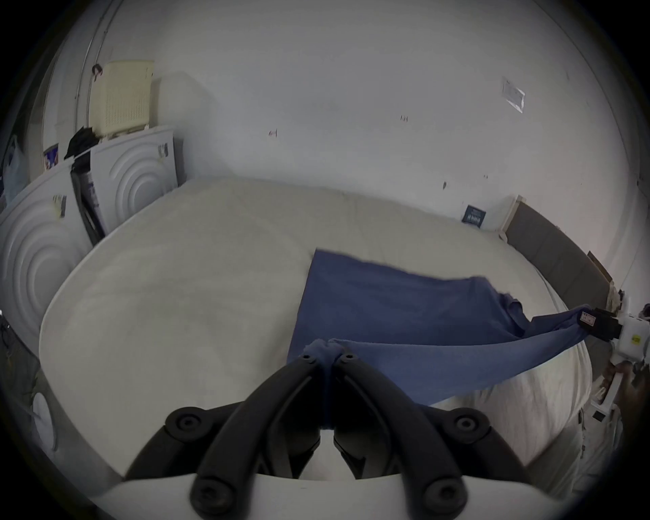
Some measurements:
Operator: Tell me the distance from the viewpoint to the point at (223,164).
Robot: Looks like 0.946 m.
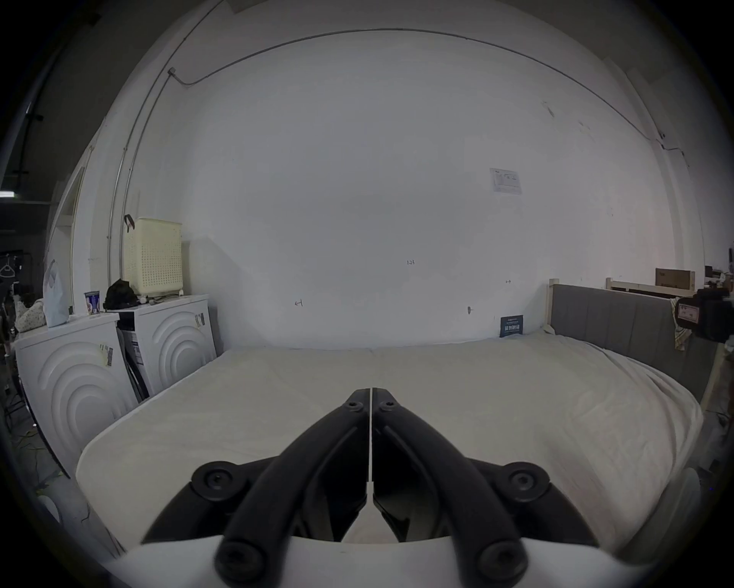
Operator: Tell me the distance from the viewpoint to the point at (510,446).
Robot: Looks like 0.364 m.
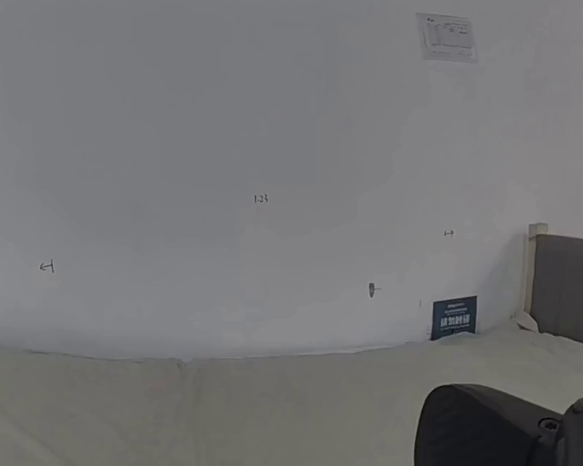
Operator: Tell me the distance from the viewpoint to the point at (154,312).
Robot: Looks like 1.145 m.
